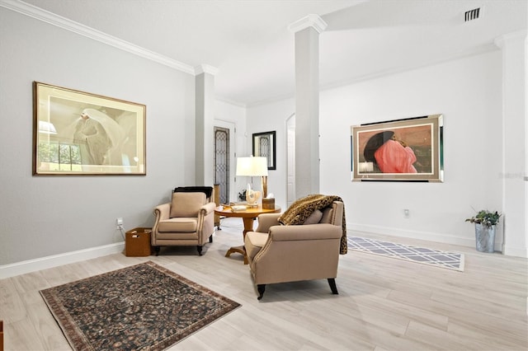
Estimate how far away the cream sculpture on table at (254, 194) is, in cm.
340.8
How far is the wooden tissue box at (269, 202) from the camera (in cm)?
323.2
